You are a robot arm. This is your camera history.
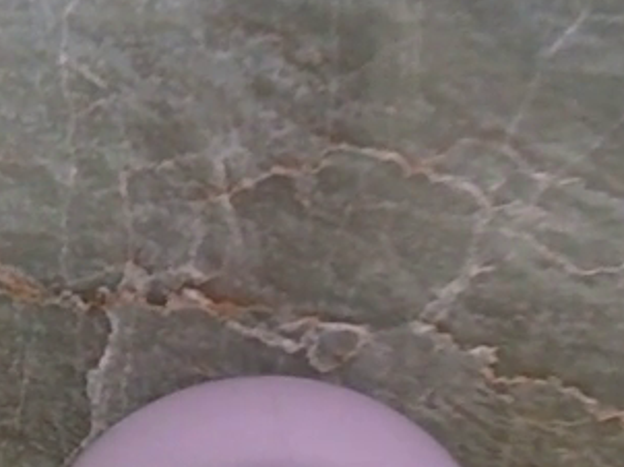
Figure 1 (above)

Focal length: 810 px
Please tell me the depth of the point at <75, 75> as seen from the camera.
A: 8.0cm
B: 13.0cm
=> A
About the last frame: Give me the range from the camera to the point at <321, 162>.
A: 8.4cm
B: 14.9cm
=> A
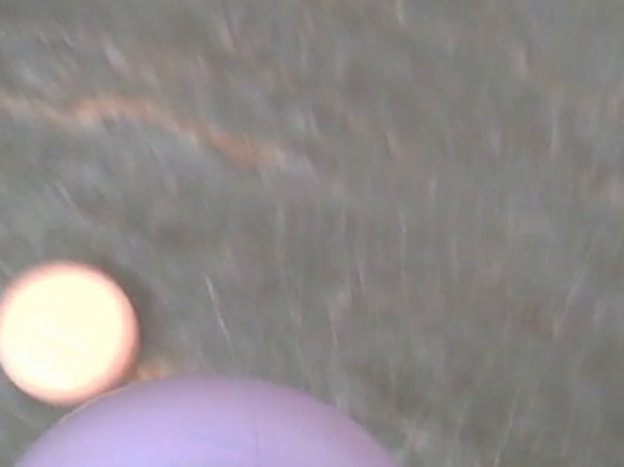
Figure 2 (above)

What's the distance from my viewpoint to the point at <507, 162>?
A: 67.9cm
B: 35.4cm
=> B
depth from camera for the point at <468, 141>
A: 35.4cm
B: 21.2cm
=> A
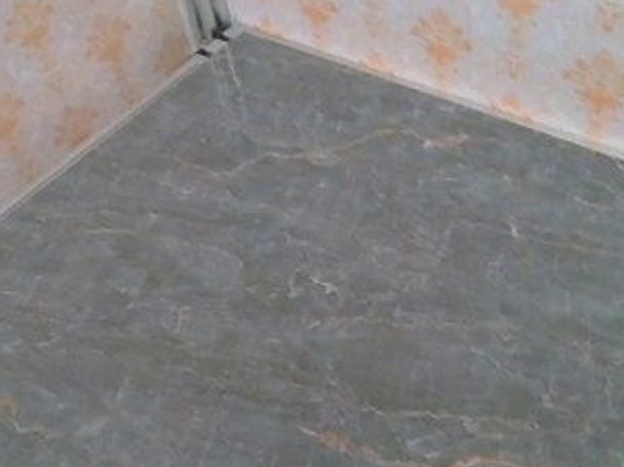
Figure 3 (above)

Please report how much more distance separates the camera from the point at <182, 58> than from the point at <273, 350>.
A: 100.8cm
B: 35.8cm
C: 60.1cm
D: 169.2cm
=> B
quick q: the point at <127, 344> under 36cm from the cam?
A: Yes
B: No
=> B
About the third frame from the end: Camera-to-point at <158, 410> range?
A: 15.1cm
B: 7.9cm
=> B
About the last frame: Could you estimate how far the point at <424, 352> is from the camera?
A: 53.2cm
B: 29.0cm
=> A
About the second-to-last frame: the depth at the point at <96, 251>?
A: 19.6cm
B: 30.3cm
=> B
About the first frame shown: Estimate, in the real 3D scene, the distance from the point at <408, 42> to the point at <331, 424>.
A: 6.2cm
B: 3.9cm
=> B
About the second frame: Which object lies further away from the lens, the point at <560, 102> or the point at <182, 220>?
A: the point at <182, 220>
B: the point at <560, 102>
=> B
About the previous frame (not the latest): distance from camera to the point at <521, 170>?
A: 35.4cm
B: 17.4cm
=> A
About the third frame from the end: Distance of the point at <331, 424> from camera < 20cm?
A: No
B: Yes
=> B
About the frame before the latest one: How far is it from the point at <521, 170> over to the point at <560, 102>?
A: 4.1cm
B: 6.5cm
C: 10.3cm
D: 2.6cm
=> A
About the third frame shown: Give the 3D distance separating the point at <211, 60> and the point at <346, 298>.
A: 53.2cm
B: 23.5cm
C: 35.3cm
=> C
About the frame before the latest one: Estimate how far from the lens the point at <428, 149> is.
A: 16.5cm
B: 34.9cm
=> B
